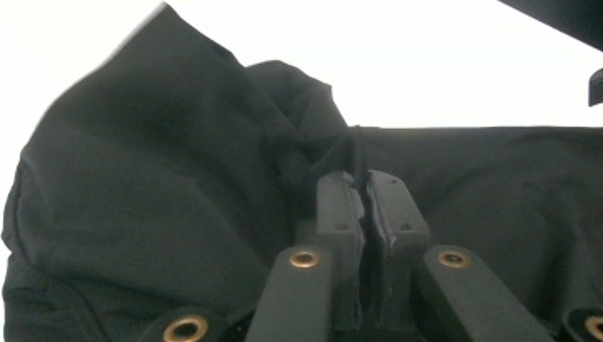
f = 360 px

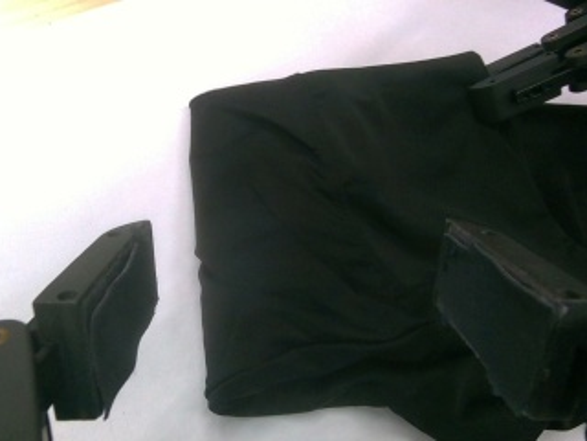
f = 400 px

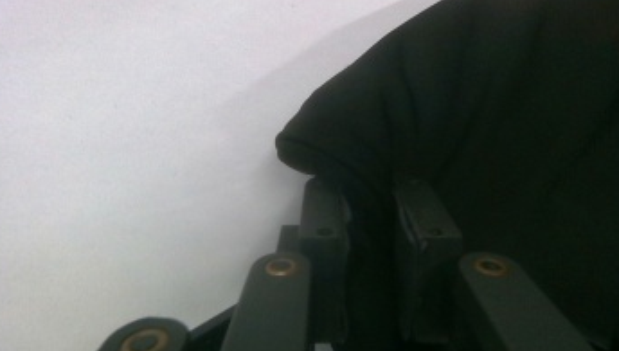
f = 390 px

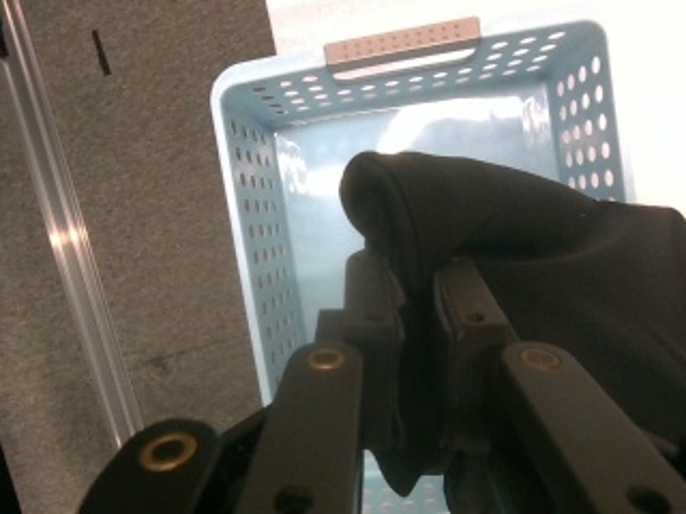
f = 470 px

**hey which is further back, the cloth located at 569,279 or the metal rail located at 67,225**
Looks like the metal rail.

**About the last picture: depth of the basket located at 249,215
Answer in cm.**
About 26.7 cm from the camera.

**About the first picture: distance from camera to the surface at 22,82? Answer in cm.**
Around 21.1 cm.

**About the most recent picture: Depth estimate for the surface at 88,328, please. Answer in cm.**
104.2 cm.

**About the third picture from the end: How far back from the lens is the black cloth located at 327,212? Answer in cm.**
Around 21.0 cm.

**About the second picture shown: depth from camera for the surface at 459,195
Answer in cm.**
Close to 23.0 cm.

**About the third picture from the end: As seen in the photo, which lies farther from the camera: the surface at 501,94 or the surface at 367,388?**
The surface at 501,94 is more distant.

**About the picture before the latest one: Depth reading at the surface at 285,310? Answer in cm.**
6.1 cm or so.

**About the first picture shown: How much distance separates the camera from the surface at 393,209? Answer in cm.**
The depth is 8.7 cm.

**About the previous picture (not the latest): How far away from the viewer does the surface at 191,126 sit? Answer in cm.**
Its depth is about 10.6 cm.

